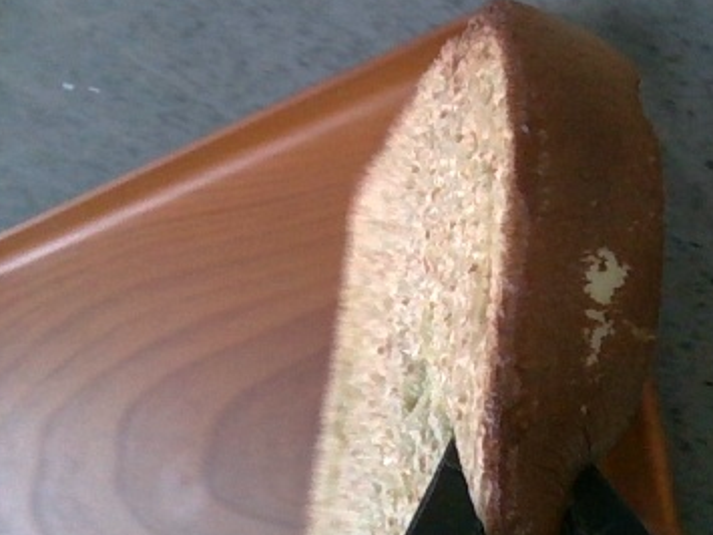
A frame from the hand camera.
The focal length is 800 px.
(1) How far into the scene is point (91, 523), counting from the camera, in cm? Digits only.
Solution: 27.6
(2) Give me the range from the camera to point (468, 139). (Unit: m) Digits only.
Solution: 0.102
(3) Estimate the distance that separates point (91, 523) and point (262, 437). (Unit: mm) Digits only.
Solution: 78
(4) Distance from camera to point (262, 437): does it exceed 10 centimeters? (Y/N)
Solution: Y.
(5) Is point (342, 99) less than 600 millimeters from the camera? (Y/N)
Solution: Y.
